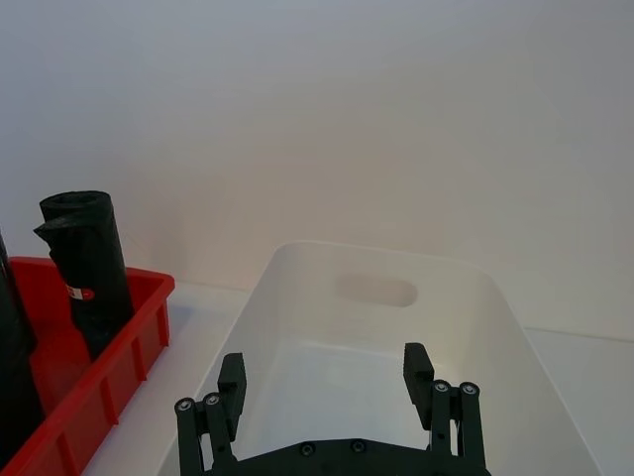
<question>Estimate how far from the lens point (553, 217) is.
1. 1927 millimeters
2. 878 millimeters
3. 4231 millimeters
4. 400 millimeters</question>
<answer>4. 400 millimeters</answer>
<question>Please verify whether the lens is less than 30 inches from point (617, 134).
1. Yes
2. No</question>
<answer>1. Yes</answer>
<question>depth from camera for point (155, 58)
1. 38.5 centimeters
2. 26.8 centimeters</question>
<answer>1. 38.5 centimeters</answer>
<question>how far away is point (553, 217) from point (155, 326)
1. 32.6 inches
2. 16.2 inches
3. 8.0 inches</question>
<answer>2. 16.2 inches</answer>
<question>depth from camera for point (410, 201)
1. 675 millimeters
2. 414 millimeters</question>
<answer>2. 414 millimeters</answer>
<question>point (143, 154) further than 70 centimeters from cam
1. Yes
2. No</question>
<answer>2. No</answer>
